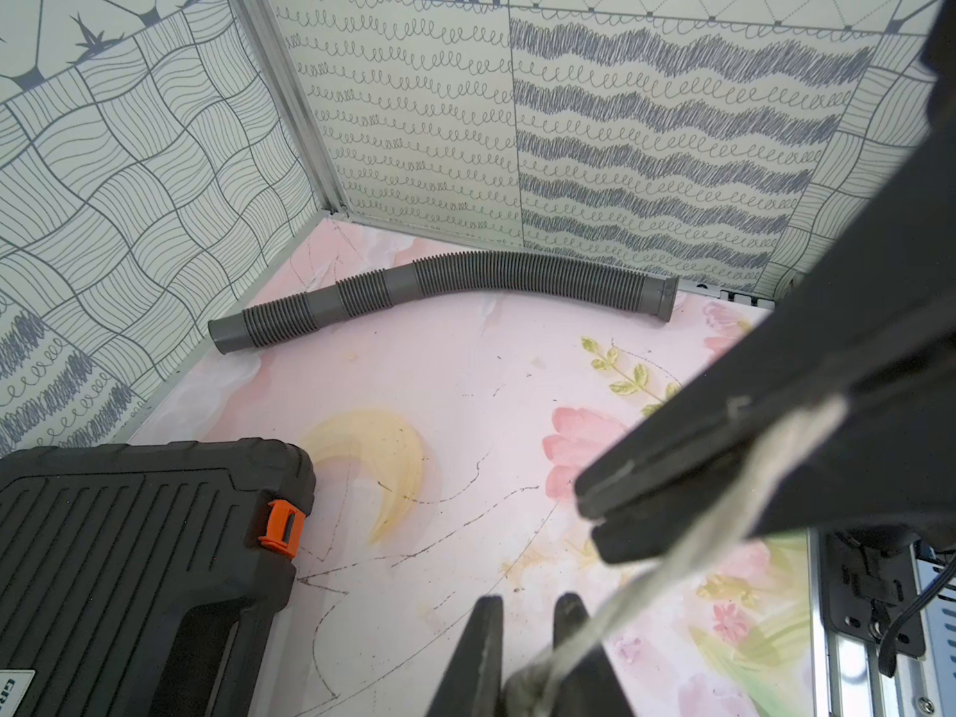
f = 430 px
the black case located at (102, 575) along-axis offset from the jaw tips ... 0.168 meters.
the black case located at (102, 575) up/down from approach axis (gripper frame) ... Down 0.190 meters.
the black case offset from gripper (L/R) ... Left 0.326 meters.
